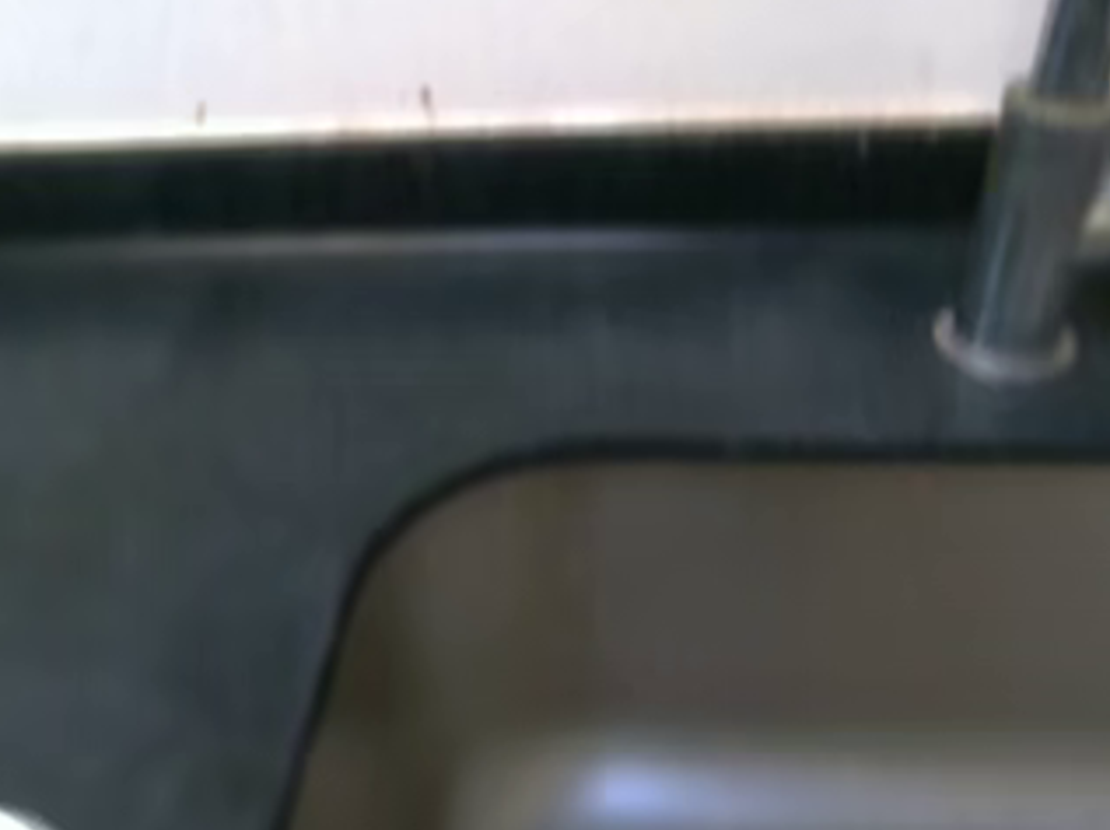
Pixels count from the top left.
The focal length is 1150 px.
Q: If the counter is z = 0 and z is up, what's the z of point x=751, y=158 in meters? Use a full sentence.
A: Relative to the counter, the height of point x=751, y=158 is 0.034 metres.
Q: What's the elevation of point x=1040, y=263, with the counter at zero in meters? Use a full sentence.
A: Point x=1040, y=263 is 0.043 metres above the counter.
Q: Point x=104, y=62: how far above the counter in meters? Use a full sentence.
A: Relative to the counter, the height of point x=104, y=62 is 0.080 metres.
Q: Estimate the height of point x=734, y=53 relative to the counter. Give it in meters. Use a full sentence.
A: Relative to the counter, the height of point x=734, y=53 is 0.072 metres.
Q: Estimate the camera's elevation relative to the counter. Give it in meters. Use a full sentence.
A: The camera is 0.260 metres above the counter.
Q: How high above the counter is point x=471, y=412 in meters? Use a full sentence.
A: Point x=471, y=412 is 0.000 metres above the counter.
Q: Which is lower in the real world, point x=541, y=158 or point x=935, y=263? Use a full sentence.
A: Of point x=541, y=158 and point x=935, y=263, point x=935, y=263 is lower.
